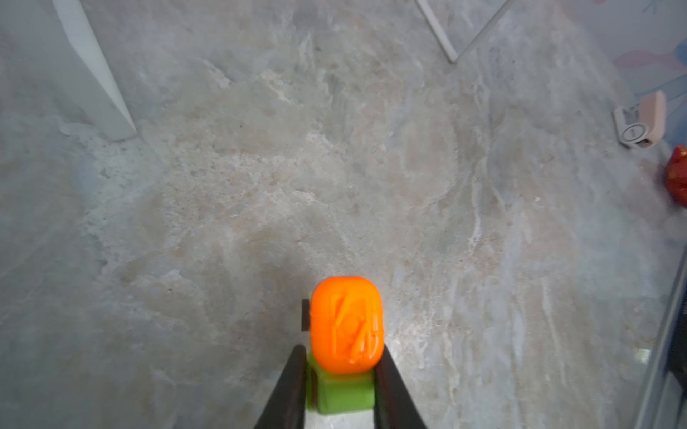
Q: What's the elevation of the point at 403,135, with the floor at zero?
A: Its height is 0.000 meters.
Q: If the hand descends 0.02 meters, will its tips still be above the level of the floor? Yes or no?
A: yes
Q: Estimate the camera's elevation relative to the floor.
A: It's 0.144 meters up.
